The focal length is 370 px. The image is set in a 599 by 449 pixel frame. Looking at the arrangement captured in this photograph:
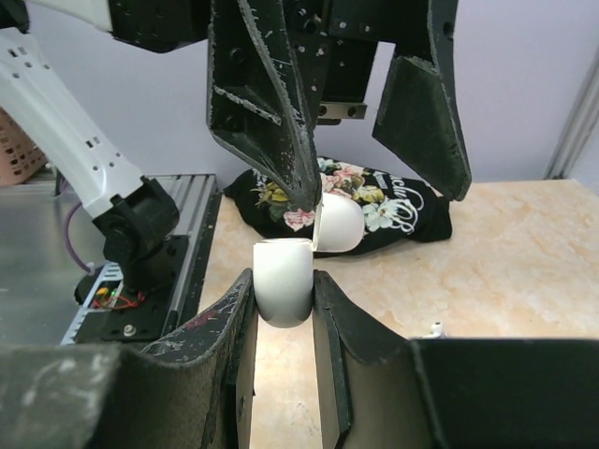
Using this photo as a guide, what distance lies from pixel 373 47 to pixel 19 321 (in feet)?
1.739

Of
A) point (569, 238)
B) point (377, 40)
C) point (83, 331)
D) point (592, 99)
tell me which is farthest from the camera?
point (592, 99)

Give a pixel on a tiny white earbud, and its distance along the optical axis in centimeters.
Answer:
(434, 329), 43.7 centimeters

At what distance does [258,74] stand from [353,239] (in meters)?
0.085

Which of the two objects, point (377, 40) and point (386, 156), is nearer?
point (377, 40)

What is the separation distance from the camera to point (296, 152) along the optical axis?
13.5cm

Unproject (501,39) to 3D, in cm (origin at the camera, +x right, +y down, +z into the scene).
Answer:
(35.1, -32.7, 63.1)

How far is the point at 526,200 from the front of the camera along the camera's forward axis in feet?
2.204

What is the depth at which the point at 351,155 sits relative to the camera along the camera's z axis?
74.2cm

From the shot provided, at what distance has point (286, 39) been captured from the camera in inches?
5.45

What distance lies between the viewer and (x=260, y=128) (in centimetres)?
16.4

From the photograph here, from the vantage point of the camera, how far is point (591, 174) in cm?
71.4

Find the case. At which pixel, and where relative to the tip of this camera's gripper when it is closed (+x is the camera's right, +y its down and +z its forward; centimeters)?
(284, 284), offset (-0.1, -0.2, -3.4)

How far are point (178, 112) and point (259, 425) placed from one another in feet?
1.835

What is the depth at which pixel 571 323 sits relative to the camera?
1.479 feet

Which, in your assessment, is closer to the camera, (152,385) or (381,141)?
(152,385)

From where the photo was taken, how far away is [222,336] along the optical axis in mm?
83

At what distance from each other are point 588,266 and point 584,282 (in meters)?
0.041

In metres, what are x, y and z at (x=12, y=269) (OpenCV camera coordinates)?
(-0.430, 0.064, 0.544)
